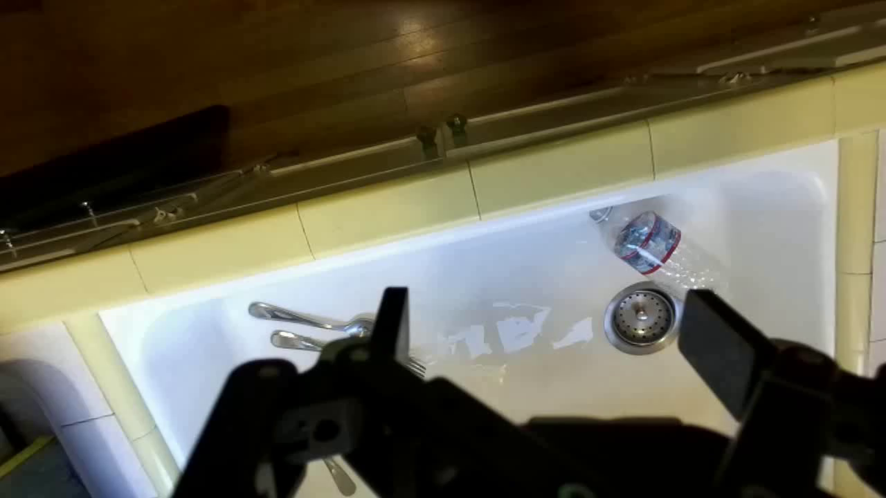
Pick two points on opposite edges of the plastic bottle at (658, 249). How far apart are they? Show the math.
Real size ≈ 6.9 cm
Opposite edges: (641, 273), (675, 227)
Size in pixels = √((675 − 641)² + (273 − 227)²) = 57 px
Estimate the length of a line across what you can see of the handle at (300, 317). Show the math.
Real size ≈ 12.2 cm
Opposite edges: (248, 307), (340, 326)
Size in pixels = √((340 − 248)² + (326 − 307)²) = 94 px
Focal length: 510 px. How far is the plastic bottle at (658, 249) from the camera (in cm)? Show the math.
Depth = focal length × real size / size in pixels = 510 × 6.9 / 57 = 61.7 cm
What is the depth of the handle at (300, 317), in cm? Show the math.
Depth = focal length × real size / size in pixels = 510 × 12.2 / 94 = 66.2 cm
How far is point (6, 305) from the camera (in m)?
0.459
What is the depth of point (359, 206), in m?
0.440
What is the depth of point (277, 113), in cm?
104.2
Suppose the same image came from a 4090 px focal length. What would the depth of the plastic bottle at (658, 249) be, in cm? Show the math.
Depth = focal length × real size / size in pixels = 4090 × 6.9 / 57 = 495.1 cm
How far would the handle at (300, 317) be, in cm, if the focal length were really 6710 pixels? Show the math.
Depth = focal length × real size / size in pixels = 6710 × 12.2 / 94 = 870.9 cm
